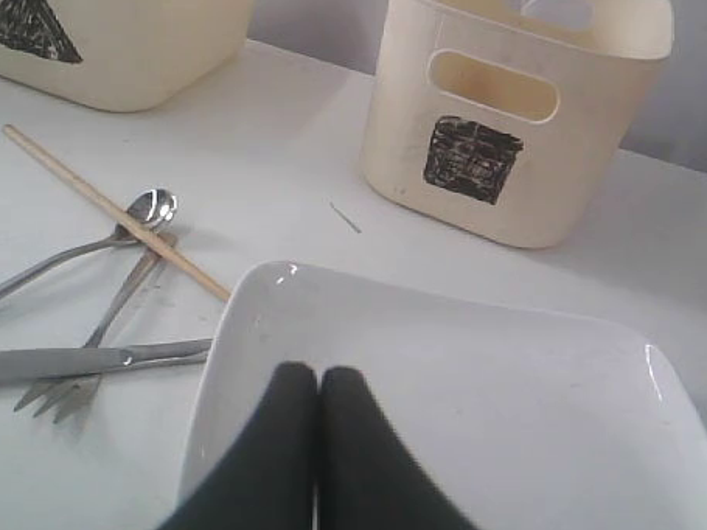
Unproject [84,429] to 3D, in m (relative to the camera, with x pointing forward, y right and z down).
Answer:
(0.324, -0.113, 0.069)

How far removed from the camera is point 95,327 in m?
0.372

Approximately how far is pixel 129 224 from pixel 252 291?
0.093m

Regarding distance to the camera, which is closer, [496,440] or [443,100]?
[496,440]

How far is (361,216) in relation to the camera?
507 millimetres

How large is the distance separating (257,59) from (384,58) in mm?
250

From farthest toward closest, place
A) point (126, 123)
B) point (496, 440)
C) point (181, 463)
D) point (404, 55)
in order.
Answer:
1. point (126, 123)
2. point (404, 55)
3. point (496, 440)
4. point (181, 463)

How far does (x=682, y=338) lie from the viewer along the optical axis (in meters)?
0.471

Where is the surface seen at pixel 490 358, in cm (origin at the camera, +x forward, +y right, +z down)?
(40.8, 7.1, 4.8)

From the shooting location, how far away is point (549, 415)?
38.3 cm

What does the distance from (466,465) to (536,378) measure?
0.247 ft

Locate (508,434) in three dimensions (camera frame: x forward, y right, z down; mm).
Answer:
(369, 72, 79)

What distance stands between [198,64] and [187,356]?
327 millimetres

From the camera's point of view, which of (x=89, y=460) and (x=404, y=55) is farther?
(x=404, y=55)

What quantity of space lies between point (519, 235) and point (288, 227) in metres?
0.152

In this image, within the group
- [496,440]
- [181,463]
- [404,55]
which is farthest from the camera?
[404,55]

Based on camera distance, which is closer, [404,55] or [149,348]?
[149,348]

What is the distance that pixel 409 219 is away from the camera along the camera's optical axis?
514 mm

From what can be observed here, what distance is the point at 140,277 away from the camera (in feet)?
1.337

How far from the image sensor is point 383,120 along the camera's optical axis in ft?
1.625

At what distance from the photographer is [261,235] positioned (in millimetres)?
465

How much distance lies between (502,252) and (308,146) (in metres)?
0.169

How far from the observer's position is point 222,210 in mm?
478
